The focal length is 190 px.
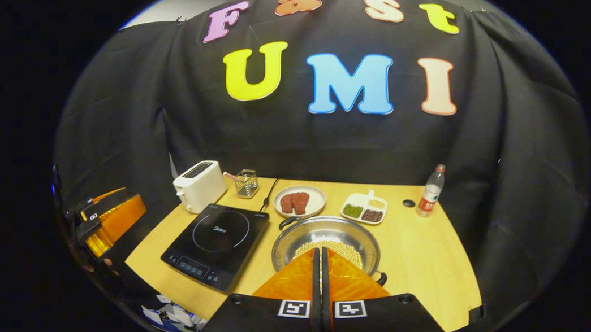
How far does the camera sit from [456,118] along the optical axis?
0.533 meters

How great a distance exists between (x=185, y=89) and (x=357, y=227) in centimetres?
104.3

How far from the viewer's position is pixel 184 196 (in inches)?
24.48

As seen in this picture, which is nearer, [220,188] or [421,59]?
[421,59]

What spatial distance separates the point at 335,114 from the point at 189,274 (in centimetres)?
81.5

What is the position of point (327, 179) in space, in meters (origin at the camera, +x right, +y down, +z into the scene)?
(0.151, 0.075, 0.851)

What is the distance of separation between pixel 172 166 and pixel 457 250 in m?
1.377

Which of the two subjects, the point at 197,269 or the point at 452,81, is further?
the point at 452,81

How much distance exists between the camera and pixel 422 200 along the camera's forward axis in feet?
1.679

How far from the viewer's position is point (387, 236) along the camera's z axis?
0.487 m

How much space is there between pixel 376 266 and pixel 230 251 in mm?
389

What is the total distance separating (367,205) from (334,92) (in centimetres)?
52.6

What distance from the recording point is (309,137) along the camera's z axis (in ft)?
2.560

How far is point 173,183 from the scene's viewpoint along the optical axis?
0.622 m

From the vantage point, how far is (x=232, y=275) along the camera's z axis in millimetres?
354

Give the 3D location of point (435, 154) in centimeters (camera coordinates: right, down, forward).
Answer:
(62.3, -6.6, 63.7)

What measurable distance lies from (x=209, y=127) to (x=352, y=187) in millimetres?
783

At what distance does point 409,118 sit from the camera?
61.6 cm

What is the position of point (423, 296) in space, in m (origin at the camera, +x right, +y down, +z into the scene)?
(0.303, 0.373, 0.246)

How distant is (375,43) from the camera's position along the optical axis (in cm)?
51.8

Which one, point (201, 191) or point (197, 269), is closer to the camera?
point (197, 269)
